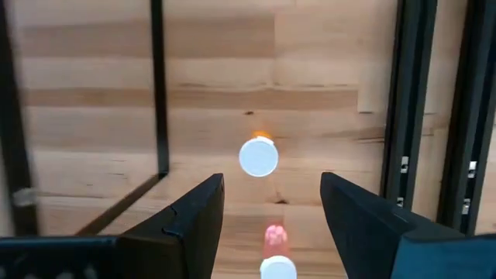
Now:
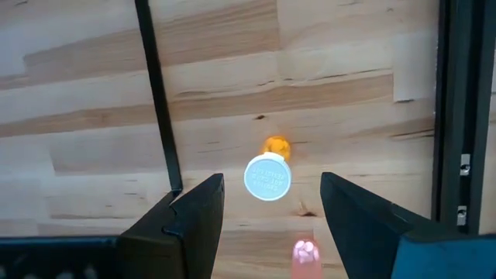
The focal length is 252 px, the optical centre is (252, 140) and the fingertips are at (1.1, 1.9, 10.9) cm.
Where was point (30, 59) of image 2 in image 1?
[31, 32]
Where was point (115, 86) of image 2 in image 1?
[117, 69]
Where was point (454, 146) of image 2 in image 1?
[397, 151]
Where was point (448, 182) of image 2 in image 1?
[392, 179]
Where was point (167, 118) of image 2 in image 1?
[164, 105]
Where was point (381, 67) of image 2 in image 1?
[350, 84]
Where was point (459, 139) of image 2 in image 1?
[401, 145]
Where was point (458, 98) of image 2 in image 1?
[403, 114]
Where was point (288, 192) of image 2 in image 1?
[265, 181]
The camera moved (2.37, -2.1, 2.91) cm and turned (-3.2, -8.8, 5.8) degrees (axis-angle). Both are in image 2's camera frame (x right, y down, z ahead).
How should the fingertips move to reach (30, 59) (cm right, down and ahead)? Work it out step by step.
Match in image 1: (31, 32)
Lens distortion: small
With the camera's turn undone = (31, 32) rotated by (3.2, 8.8, -5.8) degrees = (79, 48)
Shift in x = 79 - 30 = 49 px
Pixels from centre = 79 - 252 = -173 px
Depth = (focal length * move right - pixels from centre * move ahead) / shift = (252 * 2.37 - (-173) * 2.91) / 49 = (597.24 - (-503.43)) / 49 = 1100.67 / 49 = 22.5 cm
Right of the camera: about -20.1 cm
Down from the camera: about -7.3 cm
Offset = (right, down, depth) - fingertips = (-20.1, -7.3, 22.5) - (1.1, 1.9, 10.9) = (-21.2, -9.2, 11.6) cm
If I closed now, would that point be between the fingertips? no
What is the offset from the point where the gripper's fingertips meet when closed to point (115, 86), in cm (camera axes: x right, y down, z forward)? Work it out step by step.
Match in image 1: (117, 69)
Lens distortion: small
With the camera's turn undone = (117, 69) rotated by (3.2, 8.8, -5.8) degrees = (155, 70)
Shift in x = 155 - 115 = 40 px
Pixels from centre = 155 - 252 = -97 px
Depth = (focal length * move right - pixels from centre * move ahead) / shift = (252 * 2.37 - (-97) * 2.91) / 40 = (597.24 - (-282.27)) / 40 = 879.51 / 40 = 22.0 cm
Right of the camera = (x - centre x) * depth / focal length = (115 - 252) * 22.0 / 252 = -12.0 cm
Down from the camera = (y - centre y) * depth / focal length = (86 - 140) * 22.0 / 252 = -4.7 cm
Offset = (right, down, depth) - fingertips = (-12.0, -4.7, 22.0) - (1.1, 1.9, 10.9) = (-13.1, -6.6, 11.1) cm
If I closed now, would that point be between the fingertips? no
